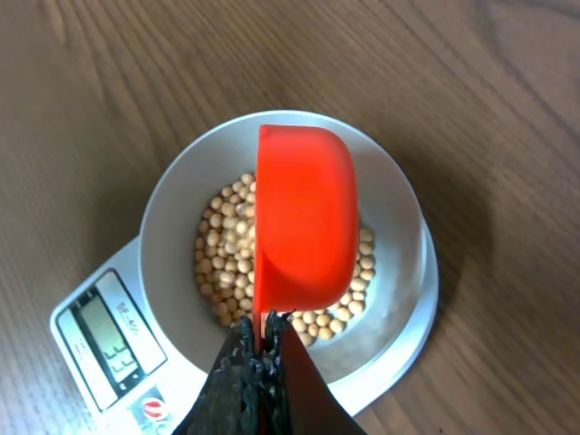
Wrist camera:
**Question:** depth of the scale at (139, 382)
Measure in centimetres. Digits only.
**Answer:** 22.5

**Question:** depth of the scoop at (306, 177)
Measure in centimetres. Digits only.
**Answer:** 9.8

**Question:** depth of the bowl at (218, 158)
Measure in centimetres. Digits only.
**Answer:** 19.2

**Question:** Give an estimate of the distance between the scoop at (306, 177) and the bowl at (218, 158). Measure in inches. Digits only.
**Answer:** 3.9

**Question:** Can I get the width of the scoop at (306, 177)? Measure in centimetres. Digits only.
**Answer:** 2.5

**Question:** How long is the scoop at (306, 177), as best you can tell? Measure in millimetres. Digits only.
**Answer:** 50

